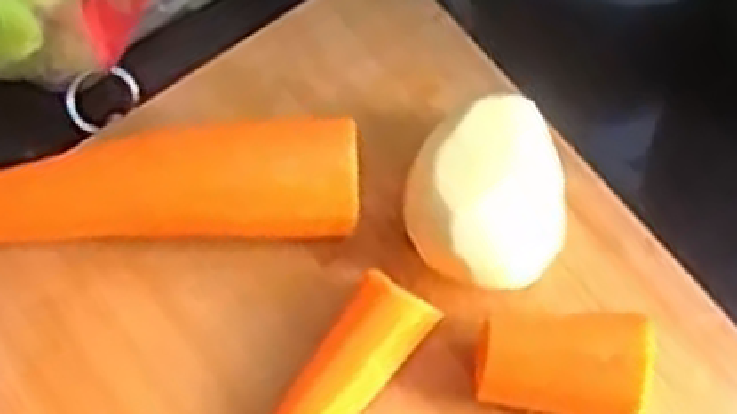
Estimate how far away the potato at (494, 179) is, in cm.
50.1
